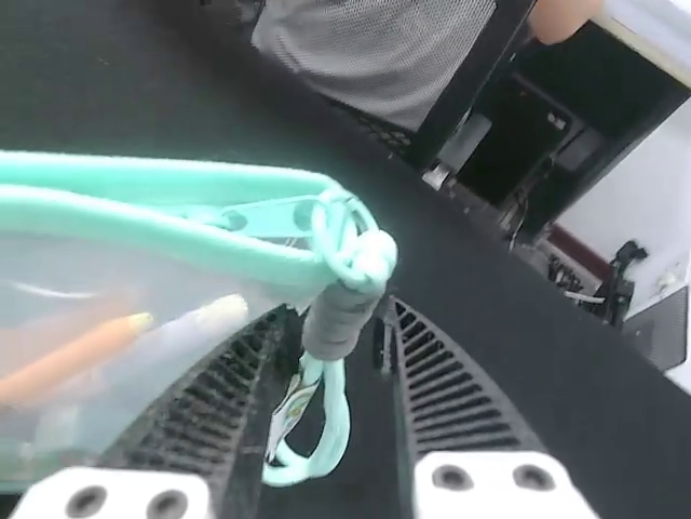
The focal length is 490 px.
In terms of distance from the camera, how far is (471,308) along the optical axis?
0.414m

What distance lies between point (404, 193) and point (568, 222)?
1423 mm

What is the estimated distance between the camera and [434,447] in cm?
8.8

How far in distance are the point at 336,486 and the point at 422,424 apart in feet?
0.720

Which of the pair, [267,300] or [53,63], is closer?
[267,300]

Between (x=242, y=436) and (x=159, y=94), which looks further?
(x=159, y=94)

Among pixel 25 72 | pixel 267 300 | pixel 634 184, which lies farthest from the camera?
pixel 634 184

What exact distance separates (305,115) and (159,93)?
132 mm

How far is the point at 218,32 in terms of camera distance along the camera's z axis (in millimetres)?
497

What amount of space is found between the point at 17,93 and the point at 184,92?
0.123 m

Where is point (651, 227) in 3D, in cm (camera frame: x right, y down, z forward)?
(93.1, -10.2, 154.1)

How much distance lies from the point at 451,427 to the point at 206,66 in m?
0.454

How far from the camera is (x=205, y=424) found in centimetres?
9.3

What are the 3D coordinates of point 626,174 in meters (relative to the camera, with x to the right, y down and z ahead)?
(0.844, -0.266, 1.525)

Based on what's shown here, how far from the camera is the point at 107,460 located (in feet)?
0.275

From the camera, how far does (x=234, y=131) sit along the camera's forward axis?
0.424m

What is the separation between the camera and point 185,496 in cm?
7.2

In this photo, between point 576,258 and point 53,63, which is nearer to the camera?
point 53,63

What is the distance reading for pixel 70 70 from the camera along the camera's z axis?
39.1 centimetres

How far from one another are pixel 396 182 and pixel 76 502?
0.423 metres

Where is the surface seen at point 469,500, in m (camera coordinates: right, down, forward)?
(0.017, 0.036, 0.072)

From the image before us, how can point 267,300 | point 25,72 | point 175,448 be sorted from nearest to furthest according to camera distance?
point 175,448, point 267,300, point 25,72

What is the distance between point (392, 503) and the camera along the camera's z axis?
0.966 ft
